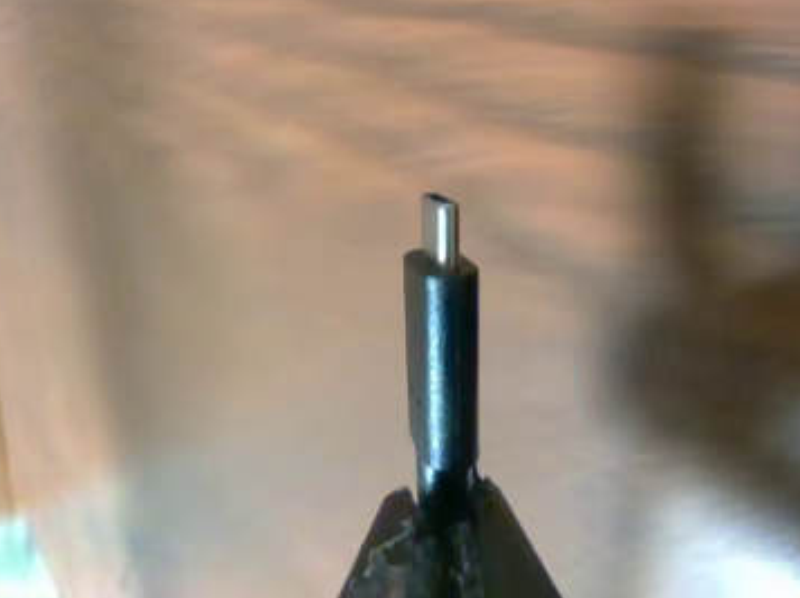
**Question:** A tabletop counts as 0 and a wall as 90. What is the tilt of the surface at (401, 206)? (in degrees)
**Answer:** 0

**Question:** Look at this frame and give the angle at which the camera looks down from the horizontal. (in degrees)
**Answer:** 35

